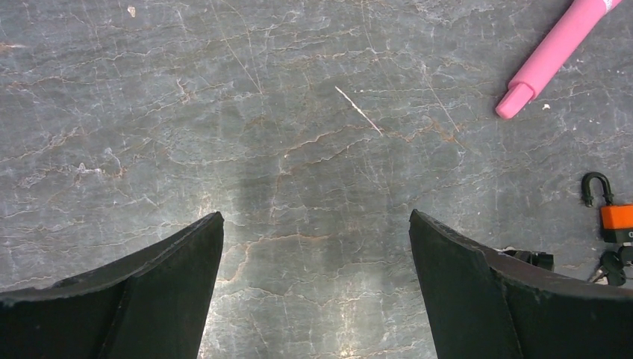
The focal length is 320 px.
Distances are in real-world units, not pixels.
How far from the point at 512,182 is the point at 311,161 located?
231mm

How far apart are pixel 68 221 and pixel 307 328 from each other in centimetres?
23.5

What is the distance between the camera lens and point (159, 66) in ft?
0.97

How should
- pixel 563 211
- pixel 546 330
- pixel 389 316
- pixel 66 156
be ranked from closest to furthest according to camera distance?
pixel 546 330 → pixel 66 156 → pixel 389 316 → pixel 563 211

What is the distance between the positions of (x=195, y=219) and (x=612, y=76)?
51.4 cm

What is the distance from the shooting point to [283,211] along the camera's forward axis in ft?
1.02

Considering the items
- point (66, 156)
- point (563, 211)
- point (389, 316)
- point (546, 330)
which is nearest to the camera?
point (546, 330)

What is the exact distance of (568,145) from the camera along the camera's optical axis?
381 mm

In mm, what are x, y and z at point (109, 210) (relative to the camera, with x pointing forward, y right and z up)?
(283, -188, -26)

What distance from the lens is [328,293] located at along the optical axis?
0.32m

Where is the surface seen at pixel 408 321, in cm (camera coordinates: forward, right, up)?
(33.3, 9.0, -14.6)

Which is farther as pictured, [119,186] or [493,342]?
[119,186]

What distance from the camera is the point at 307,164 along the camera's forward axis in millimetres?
319

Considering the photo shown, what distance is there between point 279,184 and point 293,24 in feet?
0.53

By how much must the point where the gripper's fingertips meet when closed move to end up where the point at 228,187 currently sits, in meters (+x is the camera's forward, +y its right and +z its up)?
(0.154, -0.086, 0.012)

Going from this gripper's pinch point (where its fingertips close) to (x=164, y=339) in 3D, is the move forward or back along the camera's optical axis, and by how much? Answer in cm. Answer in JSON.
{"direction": "back", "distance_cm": 5.8}

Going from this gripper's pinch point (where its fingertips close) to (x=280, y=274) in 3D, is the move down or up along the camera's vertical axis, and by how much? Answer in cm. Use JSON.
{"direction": "down", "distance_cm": 7.1}

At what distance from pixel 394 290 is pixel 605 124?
334mm

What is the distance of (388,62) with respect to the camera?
0.34m

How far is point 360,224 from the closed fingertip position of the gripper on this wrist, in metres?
0.18

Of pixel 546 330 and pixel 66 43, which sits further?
pixel 66 43

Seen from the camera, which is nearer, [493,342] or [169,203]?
[493,342]

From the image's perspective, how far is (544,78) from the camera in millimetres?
343

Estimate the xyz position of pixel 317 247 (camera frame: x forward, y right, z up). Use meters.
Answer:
(0.318, -0.004, -0.065)

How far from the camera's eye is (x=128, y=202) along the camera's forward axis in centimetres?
28.6

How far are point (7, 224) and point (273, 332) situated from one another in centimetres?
24.5

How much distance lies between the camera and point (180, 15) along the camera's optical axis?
0.988ft
